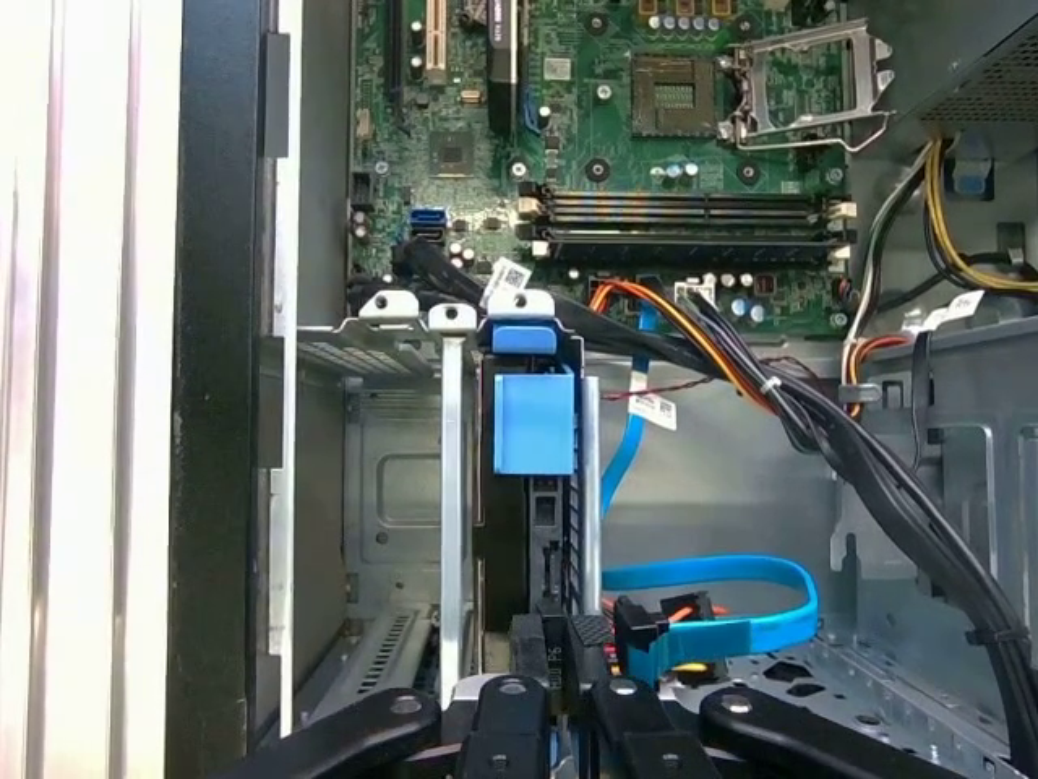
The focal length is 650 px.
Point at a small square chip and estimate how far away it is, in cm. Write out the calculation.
Position in the image: (451, 161)
Edges: (452, 132), (452, 176)
Size in pixels = 176 − 132 = 44 px
Physical size ≈ 2.2 cm
Distance = focal length × physical size / size in pixels = 650 × 2.2 / 44 = 32.5 cm
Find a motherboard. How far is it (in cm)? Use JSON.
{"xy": [549, 137], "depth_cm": 31.2}
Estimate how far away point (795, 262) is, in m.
0.31
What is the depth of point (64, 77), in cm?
32.8
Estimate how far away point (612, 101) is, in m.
0.32
